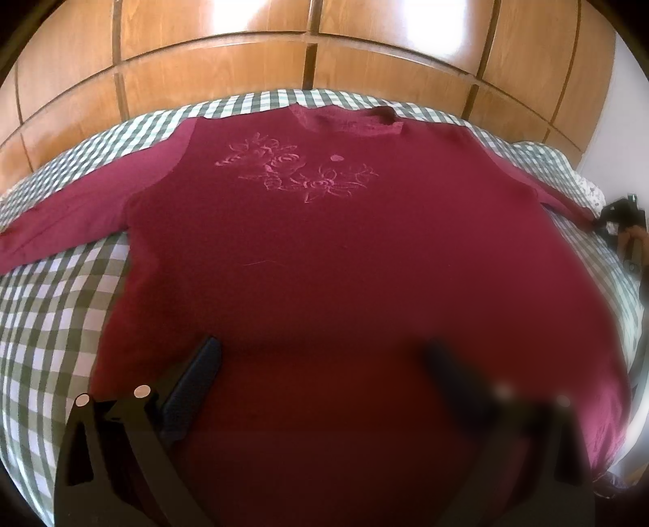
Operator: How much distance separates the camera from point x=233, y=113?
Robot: Close to 29.3 cm.
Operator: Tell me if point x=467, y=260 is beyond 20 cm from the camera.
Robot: no
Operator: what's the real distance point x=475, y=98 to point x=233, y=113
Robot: Straight line: 55.2 cm.
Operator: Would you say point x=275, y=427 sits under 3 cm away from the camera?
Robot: no
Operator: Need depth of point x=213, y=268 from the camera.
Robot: Around 12.3 cm.
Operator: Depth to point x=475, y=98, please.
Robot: 41.8 cm.
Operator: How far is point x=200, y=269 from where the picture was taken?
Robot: Close to 12.2 cm.
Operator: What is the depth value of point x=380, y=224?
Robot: 15.7 cm, roughly.
